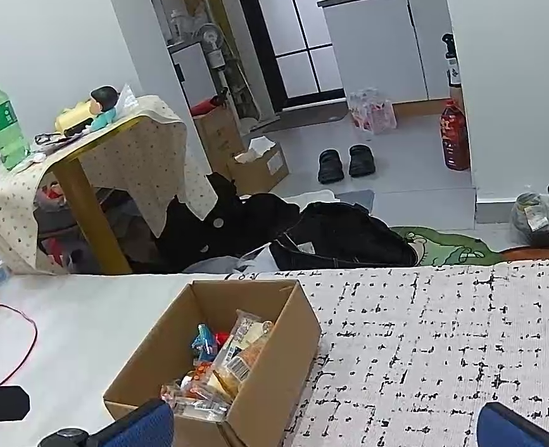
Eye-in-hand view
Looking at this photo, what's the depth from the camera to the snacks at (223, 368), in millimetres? 472 millimetres or so.
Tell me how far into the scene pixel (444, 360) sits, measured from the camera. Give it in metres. Roughly 0.466 metres.
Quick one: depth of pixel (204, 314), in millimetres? 595 millimetres from the camera.
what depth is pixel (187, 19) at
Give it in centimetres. 309.6 centimetres from the camera.
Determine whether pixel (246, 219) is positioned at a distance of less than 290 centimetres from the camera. Yes
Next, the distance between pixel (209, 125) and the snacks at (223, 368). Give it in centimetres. Somewhere around 178.1 centimetres.
